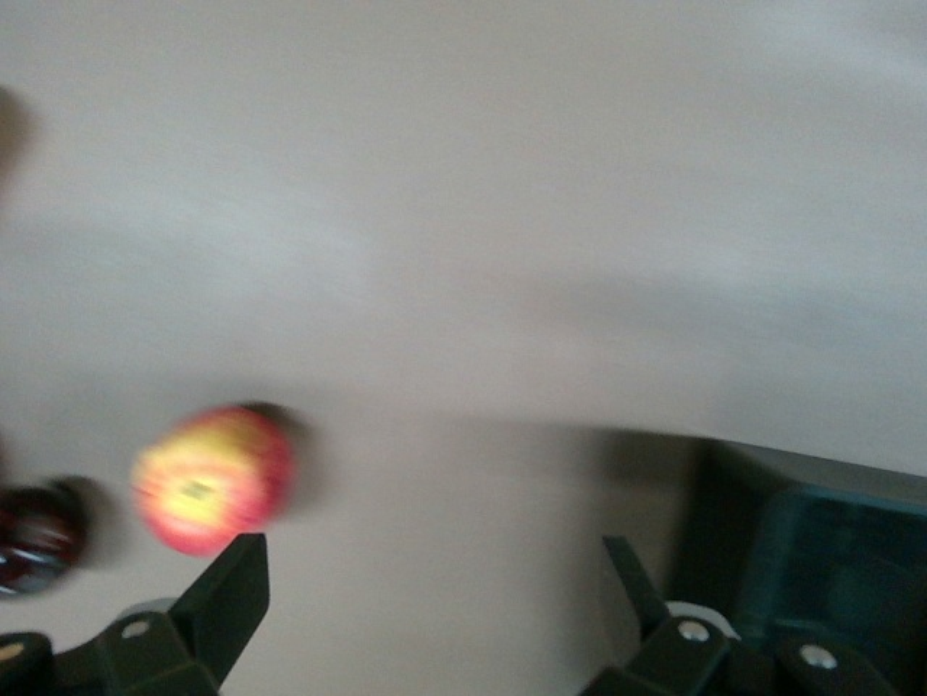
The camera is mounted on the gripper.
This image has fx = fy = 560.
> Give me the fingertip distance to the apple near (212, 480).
15.7cm
